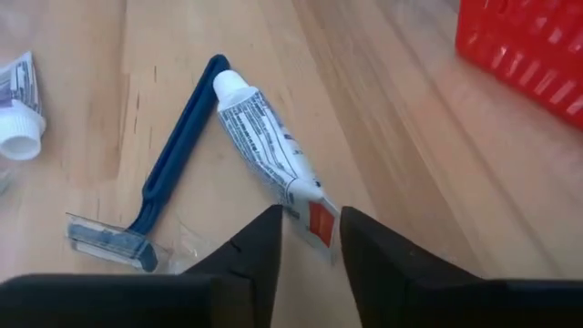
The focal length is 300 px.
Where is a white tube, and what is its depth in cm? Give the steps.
Location: (266, 144)
Opposite edges: (261, 178), (300, 150)
Span in pixels = √((300 - 261)² + (178 - 150)²) = 48 px
Physical span ≈ 1.9 cm
Distance from the camera = focal length · physical span / span in pixels = 300 · 1.9 / 48 = 11.9 cm
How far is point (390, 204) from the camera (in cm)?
11.9
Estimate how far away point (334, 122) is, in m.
0.141
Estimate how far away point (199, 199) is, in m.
0.131
